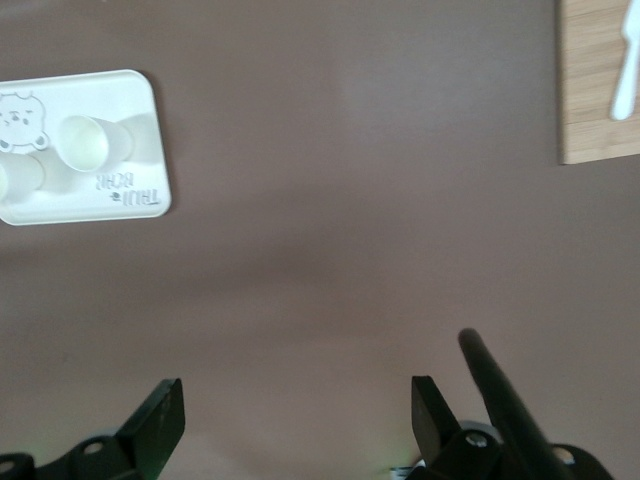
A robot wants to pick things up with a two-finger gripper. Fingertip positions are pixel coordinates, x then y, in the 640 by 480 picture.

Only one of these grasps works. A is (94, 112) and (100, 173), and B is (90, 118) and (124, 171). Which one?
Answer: A

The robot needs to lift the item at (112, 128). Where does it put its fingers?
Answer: [[89, 112], [99, 174]]

